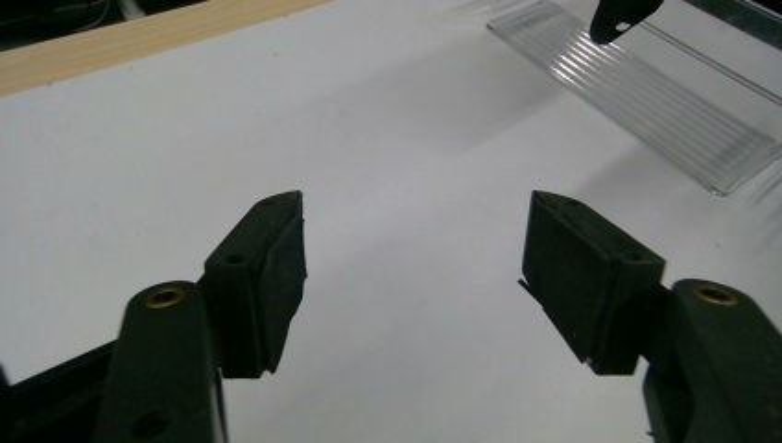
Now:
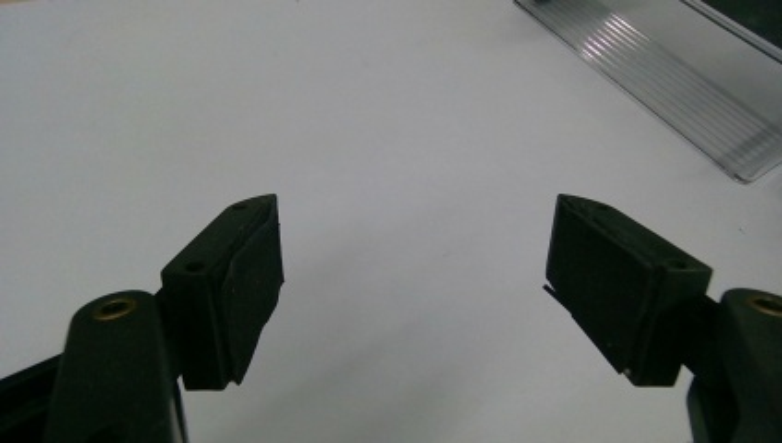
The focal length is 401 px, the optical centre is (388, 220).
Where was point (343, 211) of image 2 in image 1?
[322, 265]
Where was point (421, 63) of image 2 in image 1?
[394, 103]
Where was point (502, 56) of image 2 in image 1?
[475, 86]
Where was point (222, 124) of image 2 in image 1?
[206, 188]
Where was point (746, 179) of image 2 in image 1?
[723, 192]
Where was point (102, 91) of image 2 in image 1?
[96, 167]
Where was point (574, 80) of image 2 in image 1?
[548, 103]
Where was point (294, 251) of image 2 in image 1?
hidden
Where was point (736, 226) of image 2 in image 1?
[713, 241]
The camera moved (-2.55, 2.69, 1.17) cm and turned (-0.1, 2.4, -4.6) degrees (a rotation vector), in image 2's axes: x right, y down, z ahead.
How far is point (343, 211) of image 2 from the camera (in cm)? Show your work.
Same point in image 1: (322, 265)
Lens distortion: small
With the camera's turn undone = (322, 265) rotated by (0.1, -2.4, 4.6) degrees = (301, 258)
Parallax in y = 258 - 211 = 47 px
Pixels from centre = 258 - 220 = 38 px
Depth = (focal length * move down - pixels from centre * move ahead) / parallax = (401 * 2.69 - 38 * 1.17) / 47 = (1078.69 - 44.46) / 47 = 1034.23 / 47 = 22.0 cm
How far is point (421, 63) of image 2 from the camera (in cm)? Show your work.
Same point in image 1: (394, 103)
Lens distortion: small
With the camera's turn undone = (394, 103) rotated by (0.1, -2.4, 4.6) degrees = (387, 102)
Parallax in y = 102 - 63 = 39 px
Pixels from centre = 102 - 220 = -118 px
Depth = (focal length * move down - pixels from centre * move ahead) / parallax = (401 * 2.69 - (-118) * 1.17) / 39 = (1078.69 - (-138.06)) / 39 = 1216.75 / 39 = 31.2 cm
